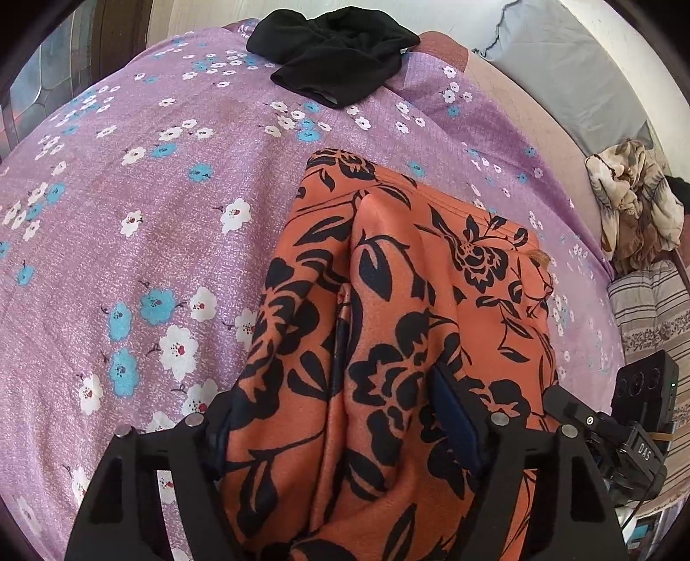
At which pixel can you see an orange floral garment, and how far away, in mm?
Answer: (x=401, y=302), 104mm
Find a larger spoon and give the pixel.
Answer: Not in frame.
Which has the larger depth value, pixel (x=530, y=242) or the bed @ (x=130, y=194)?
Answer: pixel (x=530, y=242)
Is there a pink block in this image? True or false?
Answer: False.
